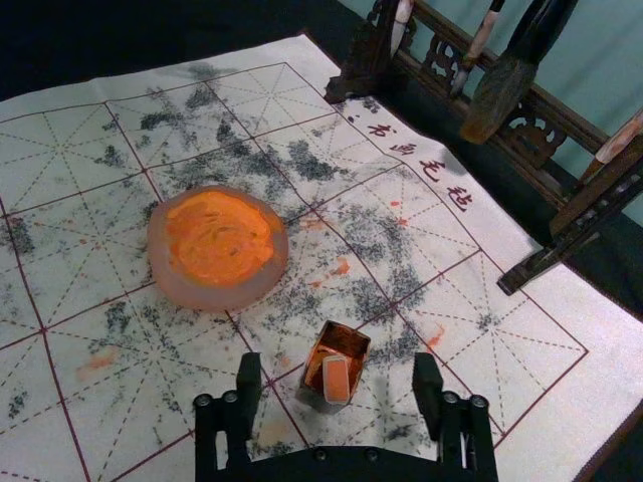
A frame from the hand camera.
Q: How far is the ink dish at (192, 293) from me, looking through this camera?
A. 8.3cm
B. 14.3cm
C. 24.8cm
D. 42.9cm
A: C
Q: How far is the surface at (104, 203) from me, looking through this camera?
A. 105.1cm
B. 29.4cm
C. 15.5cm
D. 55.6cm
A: B
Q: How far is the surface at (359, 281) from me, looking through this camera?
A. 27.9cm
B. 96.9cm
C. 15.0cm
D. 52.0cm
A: A
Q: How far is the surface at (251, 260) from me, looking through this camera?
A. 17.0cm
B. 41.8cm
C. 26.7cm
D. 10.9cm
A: C
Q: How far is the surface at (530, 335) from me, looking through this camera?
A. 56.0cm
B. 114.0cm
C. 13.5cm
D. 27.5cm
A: D
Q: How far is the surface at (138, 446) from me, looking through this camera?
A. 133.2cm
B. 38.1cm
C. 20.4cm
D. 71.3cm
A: C
